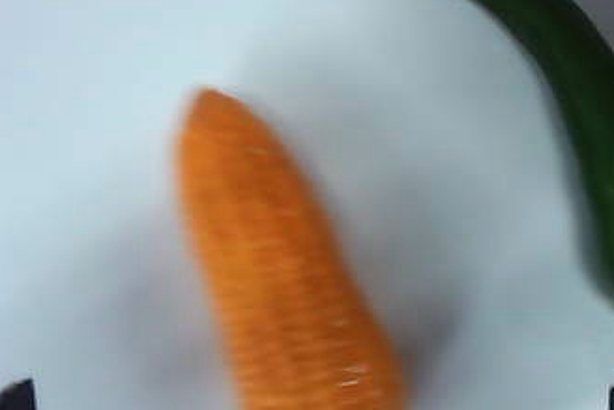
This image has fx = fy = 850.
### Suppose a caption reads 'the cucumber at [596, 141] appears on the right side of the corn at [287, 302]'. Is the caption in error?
no

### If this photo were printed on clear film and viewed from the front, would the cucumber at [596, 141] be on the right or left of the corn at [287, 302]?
right

